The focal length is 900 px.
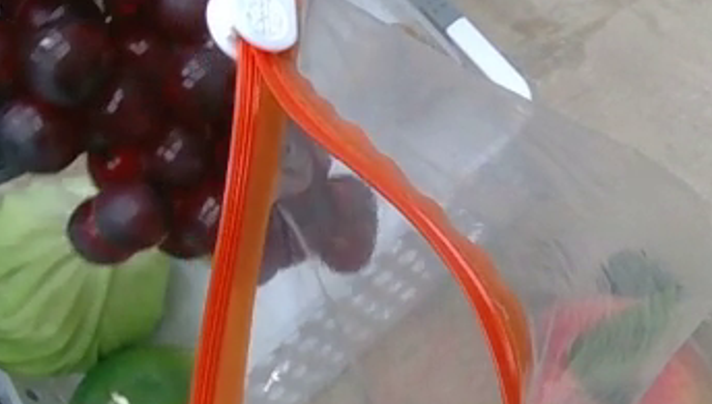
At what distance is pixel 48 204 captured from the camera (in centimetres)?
44.6

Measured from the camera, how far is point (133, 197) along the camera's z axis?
0.246m

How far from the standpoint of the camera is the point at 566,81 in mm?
468

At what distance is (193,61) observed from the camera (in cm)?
24.6

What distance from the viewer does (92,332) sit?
1.472 ft

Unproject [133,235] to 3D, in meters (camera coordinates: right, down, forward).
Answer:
(-0.056, 0.009, 0.246)

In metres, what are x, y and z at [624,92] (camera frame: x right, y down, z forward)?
(0.139, -0.057, 0.452)

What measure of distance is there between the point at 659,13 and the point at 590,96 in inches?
2.32

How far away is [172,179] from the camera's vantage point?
250mm

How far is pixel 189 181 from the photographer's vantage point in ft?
0.825

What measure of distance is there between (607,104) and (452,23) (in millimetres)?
102

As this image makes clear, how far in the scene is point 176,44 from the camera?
0.809 ft

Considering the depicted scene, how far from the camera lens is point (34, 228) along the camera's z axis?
43.7 cm

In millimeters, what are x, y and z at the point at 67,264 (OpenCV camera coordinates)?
(-127, 28, 436)
